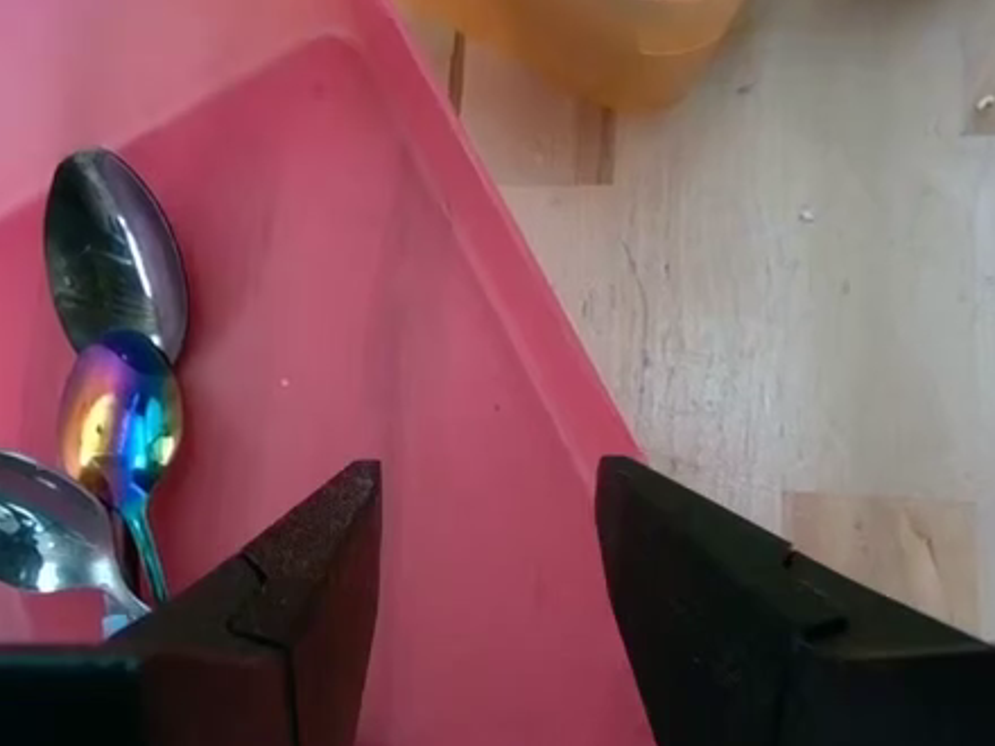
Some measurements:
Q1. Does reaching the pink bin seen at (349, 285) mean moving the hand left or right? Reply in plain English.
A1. To reach the pink bin seen at (349, 285), the hand has to go left.

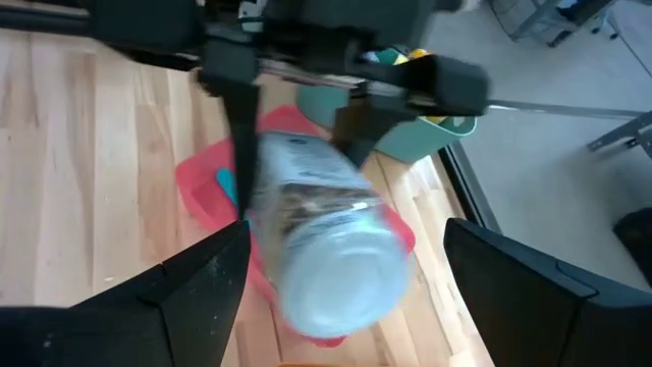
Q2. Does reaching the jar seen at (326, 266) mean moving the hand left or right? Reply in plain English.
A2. To reach the jar seen at (326, 266), the hand has to go left.

